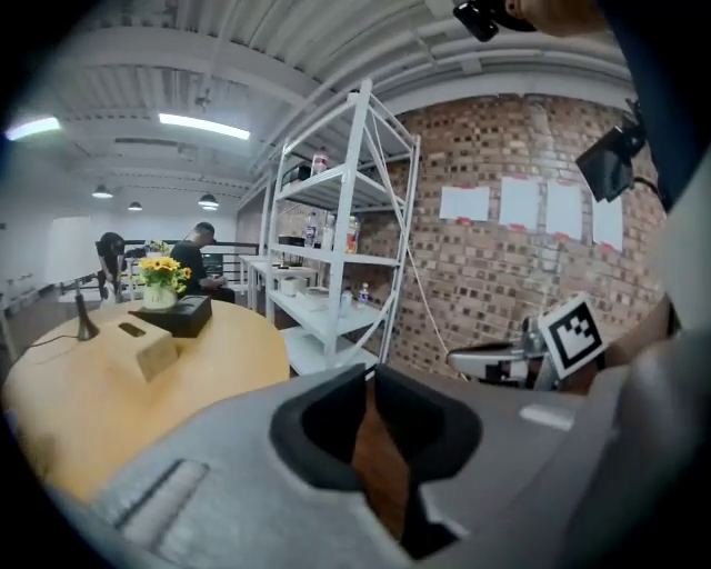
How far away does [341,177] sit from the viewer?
2.325ft

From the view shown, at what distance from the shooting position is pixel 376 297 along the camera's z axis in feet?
4.283

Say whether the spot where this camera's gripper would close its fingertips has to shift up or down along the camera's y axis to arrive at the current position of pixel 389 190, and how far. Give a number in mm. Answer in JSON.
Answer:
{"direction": "up", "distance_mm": 559}

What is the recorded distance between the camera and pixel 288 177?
1.111 meters

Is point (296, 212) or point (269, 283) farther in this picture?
point (296, 212)

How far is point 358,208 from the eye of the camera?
1344 millimetres

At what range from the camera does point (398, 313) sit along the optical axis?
1179 mm

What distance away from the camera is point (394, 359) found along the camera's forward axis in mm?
1204

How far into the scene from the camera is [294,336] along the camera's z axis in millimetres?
1419

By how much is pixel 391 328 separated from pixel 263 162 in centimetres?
337.1

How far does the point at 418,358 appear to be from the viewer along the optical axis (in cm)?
107.9

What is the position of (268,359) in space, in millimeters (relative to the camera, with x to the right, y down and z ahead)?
(-239, 201, 381)

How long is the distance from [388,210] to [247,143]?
291.0cm

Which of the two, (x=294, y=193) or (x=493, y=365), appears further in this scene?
(x=294, y=193)

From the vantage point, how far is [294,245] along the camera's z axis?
1149mm

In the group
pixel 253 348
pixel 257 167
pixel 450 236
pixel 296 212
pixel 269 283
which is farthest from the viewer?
pixel 257 167

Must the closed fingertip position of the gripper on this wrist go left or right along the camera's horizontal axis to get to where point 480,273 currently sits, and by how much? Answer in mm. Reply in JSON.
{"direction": "right", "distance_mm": 657}

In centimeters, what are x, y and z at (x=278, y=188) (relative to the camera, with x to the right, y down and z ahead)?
(-67.0, -76.5, 118.8)

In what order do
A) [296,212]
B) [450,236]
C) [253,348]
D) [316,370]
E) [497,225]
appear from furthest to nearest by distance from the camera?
1. [296,212]
2. [316,370]
3. [450,236]
4. [497,225]
5. [253,348]

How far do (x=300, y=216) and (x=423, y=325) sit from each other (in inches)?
79.46

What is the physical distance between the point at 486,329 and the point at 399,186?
3.644 feet

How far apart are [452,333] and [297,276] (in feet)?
4.583

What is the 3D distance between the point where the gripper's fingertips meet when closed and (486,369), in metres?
0.153

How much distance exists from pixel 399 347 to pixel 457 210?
3.278ft

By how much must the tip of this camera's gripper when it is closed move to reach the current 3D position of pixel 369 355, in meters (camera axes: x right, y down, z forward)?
(0.066, 0.552, 1.211)

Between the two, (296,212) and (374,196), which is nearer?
(374,196)

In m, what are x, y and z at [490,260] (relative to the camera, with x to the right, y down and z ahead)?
(0.706, -0.116, 0.776)
